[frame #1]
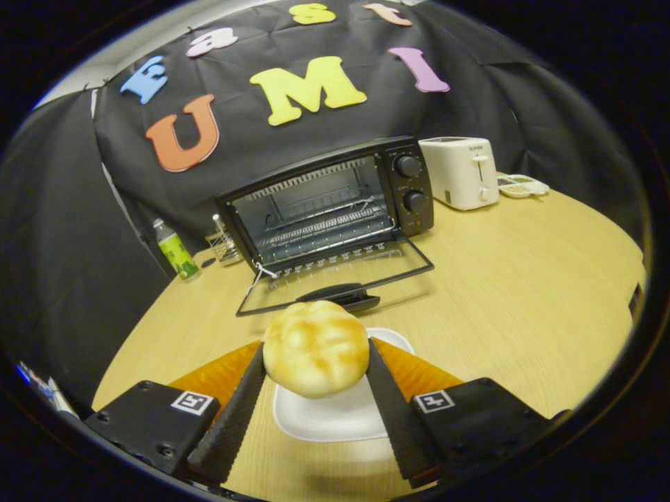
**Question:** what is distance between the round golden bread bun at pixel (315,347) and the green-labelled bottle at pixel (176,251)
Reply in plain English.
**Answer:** It comes to 53.4 cm.

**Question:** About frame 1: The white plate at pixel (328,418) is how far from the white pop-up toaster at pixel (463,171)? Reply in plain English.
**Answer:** Around 47.4 cm, point to point.

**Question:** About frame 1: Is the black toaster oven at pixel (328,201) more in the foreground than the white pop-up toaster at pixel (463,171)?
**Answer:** no

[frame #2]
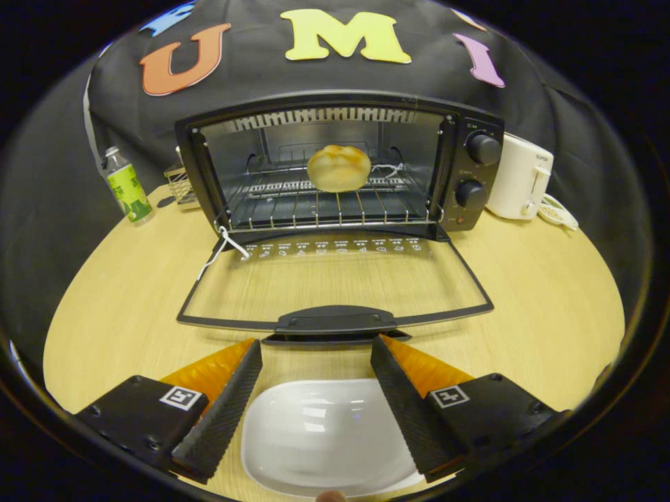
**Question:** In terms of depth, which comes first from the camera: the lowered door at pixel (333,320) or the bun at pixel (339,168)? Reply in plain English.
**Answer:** Pretty sure it's the lowered door.

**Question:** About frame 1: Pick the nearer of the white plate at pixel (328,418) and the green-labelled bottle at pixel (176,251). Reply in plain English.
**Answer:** the white plate

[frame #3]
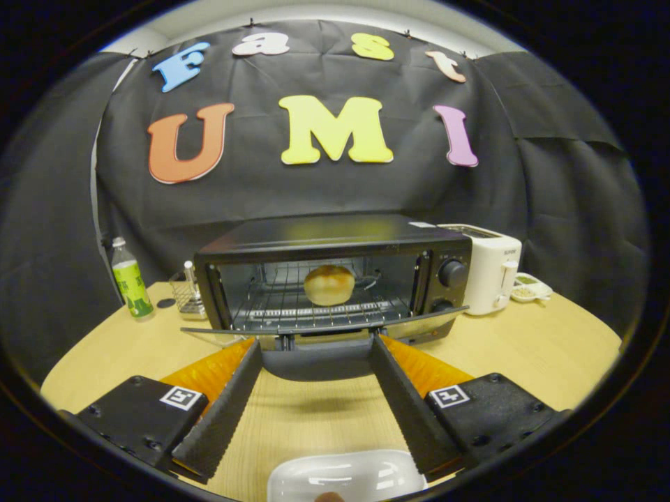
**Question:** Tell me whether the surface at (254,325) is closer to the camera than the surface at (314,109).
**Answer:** yes

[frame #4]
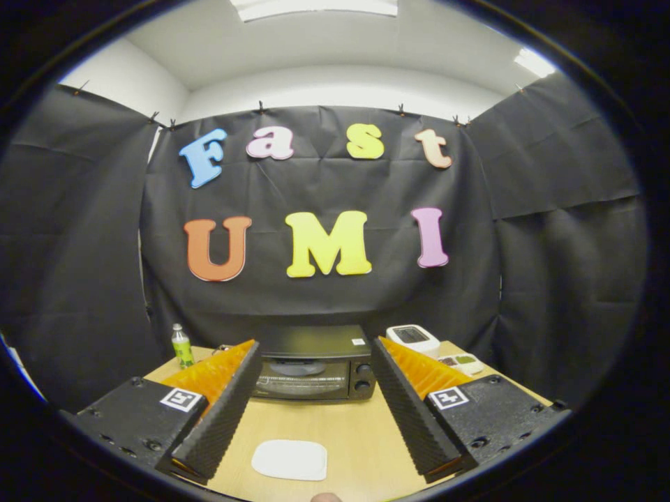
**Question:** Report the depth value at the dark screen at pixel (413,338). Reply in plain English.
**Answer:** 59.0 cm.

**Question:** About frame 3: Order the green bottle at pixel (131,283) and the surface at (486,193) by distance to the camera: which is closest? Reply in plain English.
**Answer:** The green bottle at pixel (131,283) is closer to the camera.

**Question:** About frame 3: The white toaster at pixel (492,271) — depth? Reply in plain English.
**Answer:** Estimated at 31.4 cm.

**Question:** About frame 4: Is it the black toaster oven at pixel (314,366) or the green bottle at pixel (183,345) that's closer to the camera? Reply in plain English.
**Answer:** The black toaster oven sits closer.

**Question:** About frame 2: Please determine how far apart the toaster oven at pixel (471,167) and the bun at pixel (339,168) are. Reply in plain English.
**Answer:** Close to 14.3 cm.

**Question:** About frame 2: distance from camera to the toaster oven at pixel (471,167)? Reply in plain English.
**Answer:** Its depth is about 19.1 cm.

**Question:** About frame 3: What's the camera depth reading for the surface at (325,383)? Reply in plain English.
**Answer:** 24.0 cm or so.

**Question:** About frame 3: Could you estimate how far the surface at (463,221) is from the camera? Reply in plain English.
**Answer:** About 71.7 cm.

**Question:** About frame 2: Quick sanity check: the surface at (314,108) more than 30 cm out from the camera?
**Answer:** no

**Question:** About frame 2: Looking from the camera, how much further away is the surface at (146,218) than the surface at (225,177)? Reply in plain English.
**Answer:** Looks like 11.0 cm.

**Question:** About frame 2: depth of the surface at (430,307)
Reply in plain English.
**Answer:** 19.7 cm, roughly.

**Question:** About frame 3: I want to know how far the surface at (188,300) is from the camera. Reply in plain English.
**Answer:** 36.3 cm.

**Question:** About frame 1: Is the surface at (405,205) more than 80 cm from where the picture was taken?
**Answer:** no

